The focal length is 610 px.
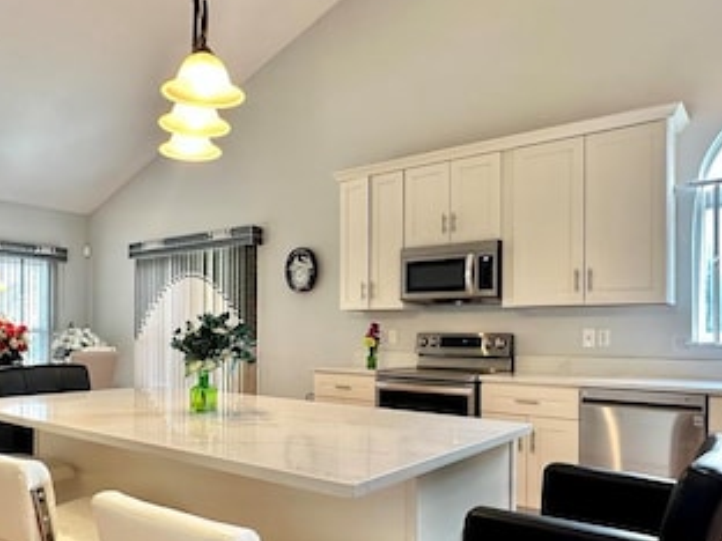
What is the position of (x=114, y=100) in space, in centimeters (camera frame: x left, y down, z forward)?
(237, -158, 580)

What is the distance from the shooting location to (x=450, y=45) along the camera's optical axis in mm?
4835

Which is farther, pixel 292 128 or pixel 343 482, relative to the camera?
pixel 292 128

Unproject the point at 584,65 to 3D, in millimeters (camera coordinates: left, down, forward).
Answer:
(-1424, -1298, 4253)

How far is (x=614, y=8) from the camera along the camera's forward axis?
13.7 feet

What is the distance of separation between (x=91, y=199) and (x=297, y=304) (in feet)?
11.8

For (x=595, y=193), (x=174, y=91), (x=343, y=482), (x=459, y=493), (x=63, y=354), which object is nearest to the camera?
(x=343, y=482)

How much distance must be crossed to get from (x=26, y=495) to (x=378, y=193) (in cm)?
371

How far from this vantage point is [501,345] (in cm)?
427

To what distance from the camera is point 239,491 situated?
1.73m

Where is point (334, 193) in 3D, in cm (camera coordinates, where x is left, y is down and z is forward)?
(26, -64, 541)

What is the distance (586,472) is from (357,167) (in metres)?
3.64

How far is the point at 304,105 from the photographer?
5.66 m

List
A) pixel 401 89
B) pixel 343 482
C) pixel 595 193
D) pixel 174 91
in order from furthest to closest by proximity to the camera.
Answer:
pixel 401 89 → pixel 595 193 → pixel 174 91 → pixel 343 482

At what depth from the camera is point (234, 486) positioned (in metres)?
1.74

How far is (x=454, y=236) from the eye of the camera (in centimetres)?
437

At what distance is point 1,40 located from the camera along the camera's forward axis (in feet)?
15.3

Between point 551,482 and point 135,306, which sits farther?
point 135,306

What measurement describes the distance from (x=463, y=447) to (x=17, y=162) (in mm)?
6360

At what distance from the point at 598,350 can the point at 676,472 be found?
1012 mm

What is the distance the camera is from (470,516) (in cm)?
129

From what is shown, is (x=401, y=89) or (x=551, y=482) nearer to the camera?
(x=551, y=482)

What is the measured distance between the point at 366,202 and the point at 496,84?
4.05 ft
